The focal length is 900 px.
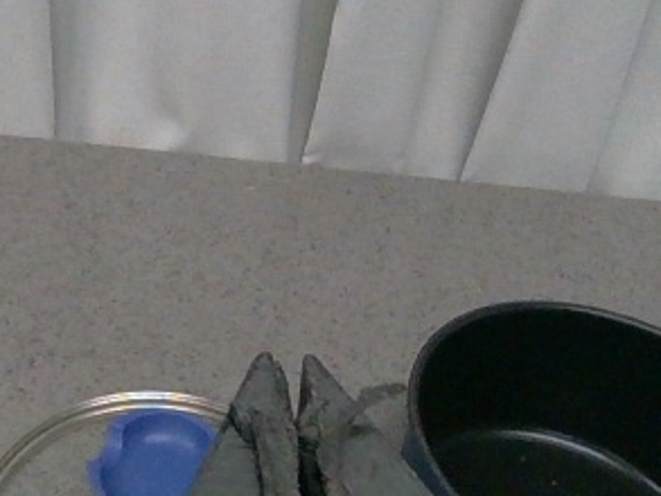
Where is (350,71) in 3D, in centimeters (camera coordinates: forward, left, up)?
(66.1, -1.4, 12.9)

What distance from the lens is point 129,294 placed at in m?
0.550

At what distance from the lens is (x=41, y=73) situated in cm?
65.8

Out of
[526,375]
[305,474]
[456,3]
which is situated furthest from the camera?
[456,3]

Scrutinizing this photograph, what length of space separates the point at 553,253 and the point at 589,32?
0.512ft

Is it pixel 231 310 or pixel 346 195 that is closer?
pixel 231 310

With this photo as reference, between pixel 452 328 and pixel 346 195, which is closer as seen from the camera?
pixel 452 328

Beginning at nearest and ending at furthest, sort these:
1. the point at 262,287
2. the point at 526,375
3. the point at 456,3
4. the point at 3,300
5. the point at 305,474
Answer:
the point at 305,474 → the point at 526,375 → the point at 3,300 → the point at 262,287 → the point at 456,3

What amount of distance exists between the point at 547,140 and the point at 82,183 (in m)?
0.353

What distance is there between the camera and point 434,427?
0.467 metres

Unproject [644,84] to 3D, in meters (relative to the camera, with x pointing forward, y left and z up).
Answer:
(0.703, -0.229, 0.122)

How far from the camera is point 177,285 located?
1.858ft

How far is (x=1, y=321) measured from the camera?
1.675ft

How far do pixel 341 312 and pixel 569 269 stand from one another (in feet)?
0.592

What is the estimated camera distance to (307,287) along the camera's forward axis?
0.587 metres

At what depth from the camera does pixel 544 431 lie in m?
0.502

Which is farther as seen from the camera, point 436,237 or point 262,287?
point 436,237

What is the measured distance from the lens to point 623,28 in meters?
0.655

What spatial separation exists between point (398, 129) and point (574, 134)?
0.131m

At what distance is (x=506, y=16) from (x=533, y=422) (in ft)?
1.003

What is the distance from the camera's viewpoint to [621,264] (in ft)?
2.206

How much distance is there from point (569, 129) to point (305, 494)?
0.657 m

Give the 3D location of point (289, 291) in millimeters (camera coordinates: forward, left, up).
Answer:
(579, 27, -28)
